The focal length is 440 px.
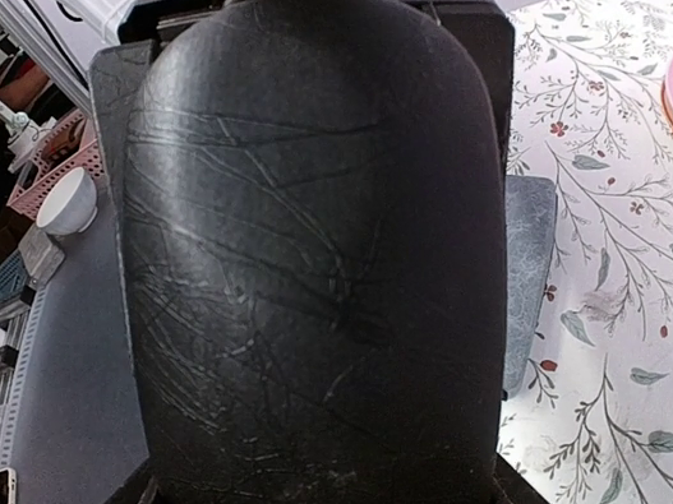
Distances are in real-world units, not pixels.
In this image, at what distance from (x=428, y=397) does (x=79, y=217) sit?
671 mm

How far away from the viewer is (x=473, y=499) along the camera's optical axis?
0.07 m

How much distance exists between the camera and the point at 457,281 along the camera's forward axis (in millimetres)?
63

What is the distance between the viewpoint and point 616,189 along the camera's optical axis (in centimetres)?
29.7

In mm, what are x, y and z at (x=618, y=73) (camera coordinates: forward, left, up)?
(354, -290, 178)

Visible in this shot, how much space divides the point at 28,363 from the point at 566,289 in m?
0.66

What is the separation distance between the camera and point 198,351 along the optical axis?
0.06 meters

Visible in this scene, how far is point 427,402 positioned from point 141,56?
9.2cm

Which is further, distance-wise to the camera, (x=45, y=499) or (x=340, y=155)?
(x=45, y=499)

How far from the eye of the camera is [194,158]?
0.06 meters

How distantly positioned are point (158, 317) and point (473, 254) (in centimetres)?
4.8

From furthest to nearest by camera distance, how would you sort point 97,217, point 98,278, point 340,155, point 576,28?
point 97,217 > point 98,278 > point 576,28 > point 340,155

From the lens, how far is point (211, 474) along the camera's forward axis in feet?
0.20

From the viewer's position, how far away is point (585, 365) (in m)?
0.24

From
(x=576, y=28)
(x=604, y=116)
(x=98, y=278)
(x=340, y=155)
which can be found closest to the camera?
(x=340, y=155)

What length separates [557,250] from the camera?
0.971ft

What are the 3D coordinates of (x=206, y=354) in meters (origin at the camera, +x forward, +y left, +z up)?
(0.061, 0.019, -0.015)

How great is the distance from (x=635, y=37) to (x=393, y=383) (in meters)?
0.52

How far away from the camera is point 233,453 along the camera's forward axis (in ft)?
0.20

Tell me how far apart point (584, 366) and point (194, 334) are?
0.27 m

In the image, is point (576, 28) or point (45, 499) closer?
point (45, 499)

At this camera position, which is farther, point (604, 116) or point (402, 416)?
point (604, 116)

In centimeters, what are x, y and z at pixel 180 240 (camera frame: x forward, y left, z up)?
(6.1, 2.3, 0.2)
